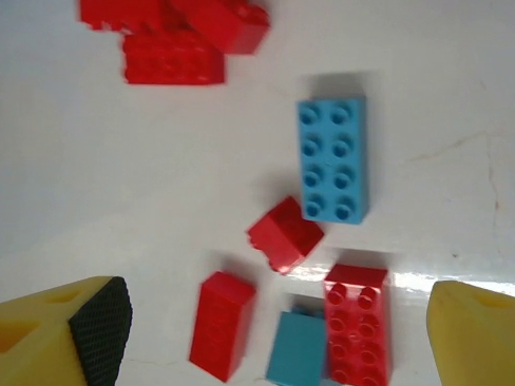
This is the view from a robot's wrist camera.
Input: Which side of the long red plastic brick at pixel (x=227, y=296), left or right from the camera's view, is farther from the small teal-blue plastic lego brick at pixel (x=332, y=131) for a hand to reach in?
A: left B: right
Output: A: left
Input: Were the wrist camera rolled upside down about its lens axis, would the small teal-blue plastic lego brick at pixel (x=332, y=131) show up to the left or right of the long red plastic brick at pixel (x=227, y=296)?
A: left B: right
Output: A: left
